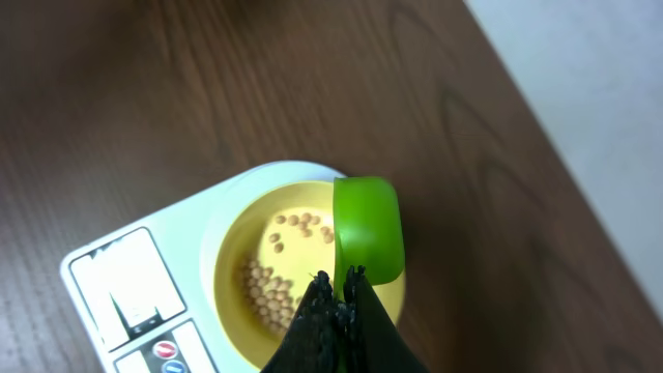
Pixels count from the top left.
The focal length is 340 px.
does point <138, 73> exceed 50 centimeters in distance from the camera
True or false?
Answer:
false
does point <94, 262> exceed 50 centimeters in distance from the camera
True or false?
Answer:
false
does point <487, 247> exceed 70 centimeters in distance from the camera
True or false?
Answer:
false
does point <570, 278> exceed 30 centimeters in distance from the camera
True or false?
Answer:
true
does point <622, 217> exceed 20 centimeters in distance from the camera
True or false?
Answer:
true
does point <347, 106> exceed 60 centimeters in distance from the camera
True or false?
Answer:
false
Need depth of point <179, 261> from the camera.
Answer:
Maybe 24.0 centimeters.
